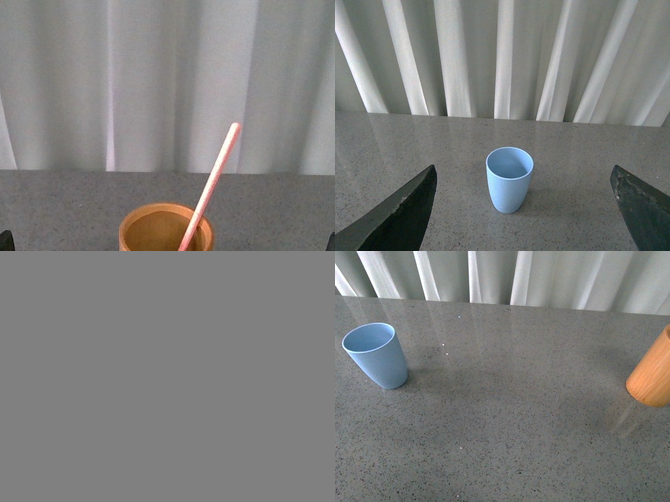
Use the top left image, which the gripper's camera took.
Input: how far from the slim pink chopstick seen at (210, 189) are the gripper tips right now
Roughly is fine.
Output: ~23 centimetres
